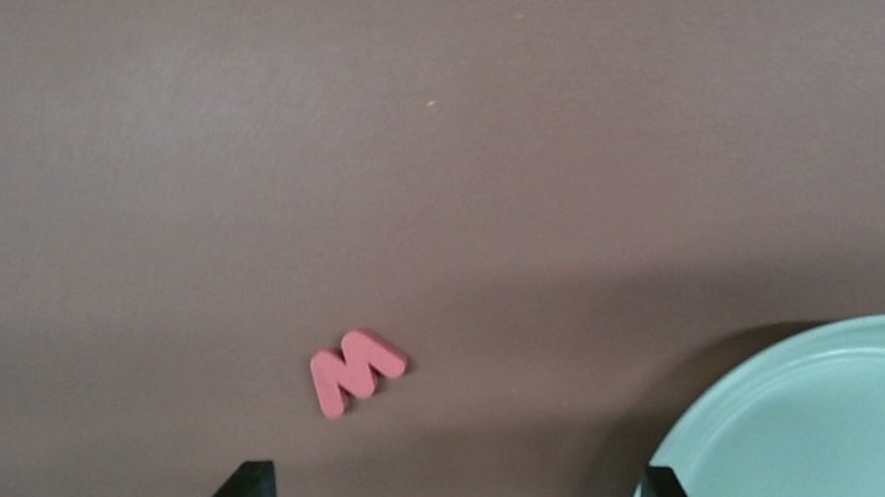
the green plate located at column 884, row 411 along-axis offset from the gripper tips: 72mm
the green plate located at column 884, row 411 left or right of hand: Right
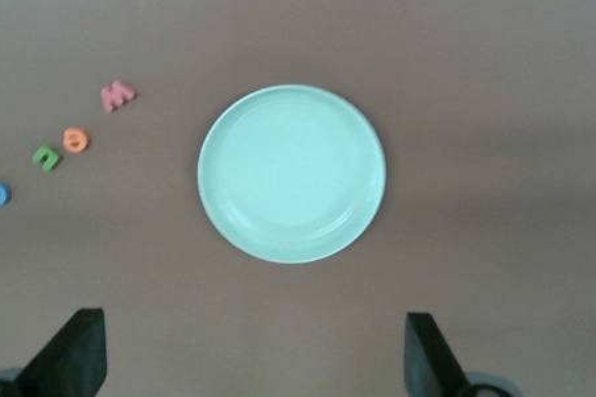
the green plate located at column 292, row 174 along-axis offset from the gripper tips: 398mm
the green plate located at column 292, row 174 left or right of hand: Right
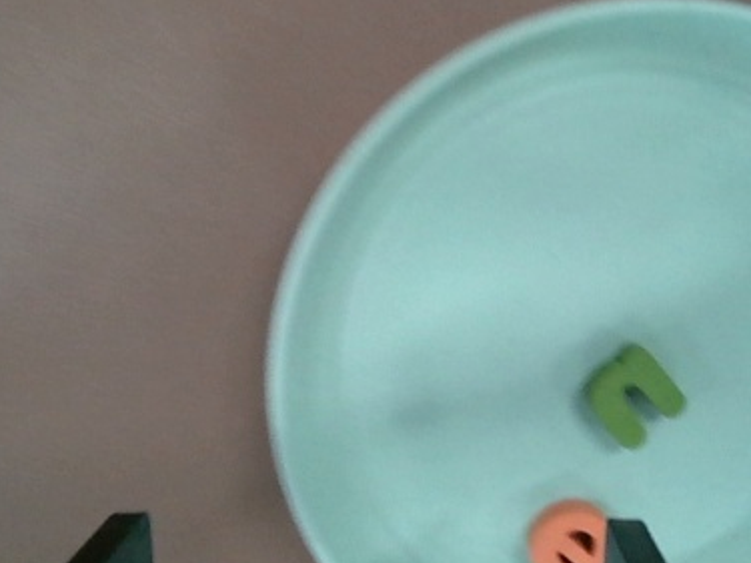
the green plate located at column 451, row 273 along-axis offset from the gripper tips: 59mm
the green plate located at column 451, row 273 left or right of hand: Right
